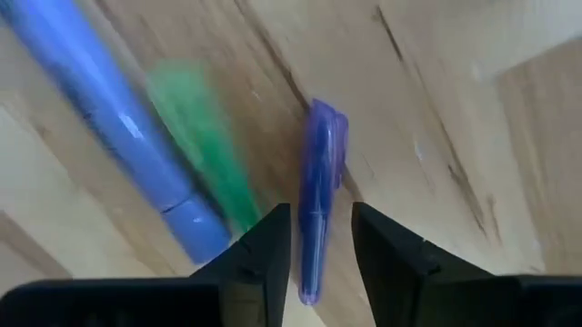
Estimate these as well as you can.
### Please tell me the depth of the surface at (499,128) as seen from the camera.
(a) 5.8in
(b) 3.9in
(b)

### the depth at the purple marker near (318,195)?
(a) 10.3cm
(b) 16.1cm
(a)

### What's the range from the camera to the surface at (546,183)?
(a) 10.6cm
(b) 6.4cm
(a)

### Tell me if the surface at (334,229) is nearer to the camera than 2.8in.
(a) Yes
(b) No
(b)

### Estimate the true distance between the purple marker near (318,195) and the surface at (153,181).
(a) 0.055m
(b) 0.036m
(a)

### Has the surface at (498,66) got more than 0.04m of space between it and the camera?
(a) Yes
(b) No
(a)

